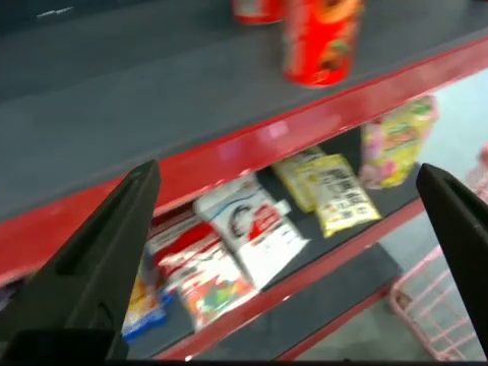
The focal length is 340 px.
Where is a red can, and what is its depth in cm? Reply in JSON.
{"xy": [321, 21], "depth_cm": 27.4}
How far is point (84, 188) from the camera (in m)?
0.244
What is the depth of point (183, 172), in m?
0.271
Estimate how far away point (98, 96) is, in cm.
32.0
